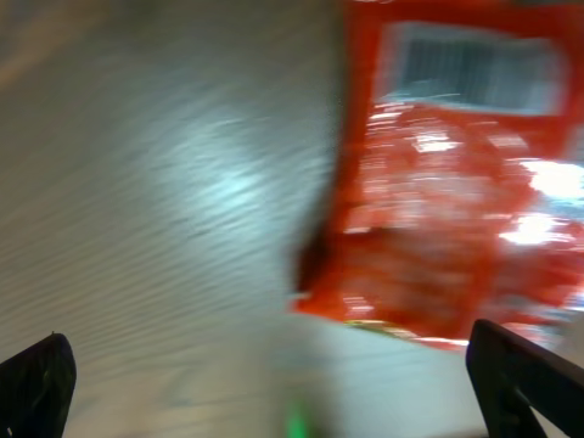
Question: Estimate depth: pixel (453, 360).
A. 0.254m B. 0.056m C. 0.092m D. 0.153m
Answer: A

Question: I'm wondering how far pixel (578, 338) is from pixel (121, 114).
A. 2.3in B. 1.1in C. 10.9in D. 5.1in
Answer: C

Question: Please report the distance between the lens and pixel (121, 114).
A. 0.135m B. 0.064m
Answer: A

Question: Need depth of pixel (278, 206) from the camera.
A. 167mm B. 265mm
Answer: A

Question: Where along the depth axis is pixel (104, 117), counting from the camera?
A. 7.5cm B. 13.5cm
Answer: B

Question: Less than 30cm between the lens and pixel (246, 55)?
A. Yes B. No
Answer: A

